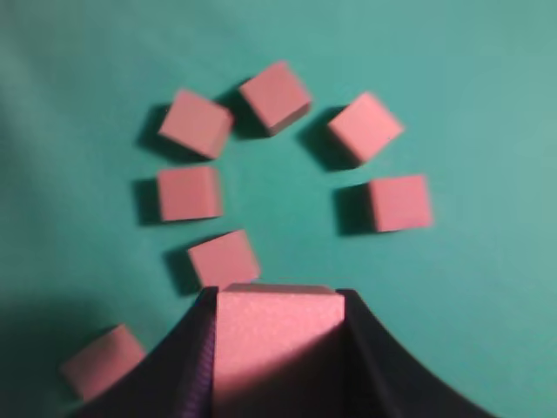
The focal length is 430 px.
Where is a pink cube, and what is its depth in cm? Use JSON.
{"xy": [277, 96], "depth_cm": 25.0}
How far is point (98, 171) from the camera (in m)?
0.282
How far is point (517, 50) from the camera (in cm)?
27.6
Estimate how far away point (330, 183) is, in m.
0.273
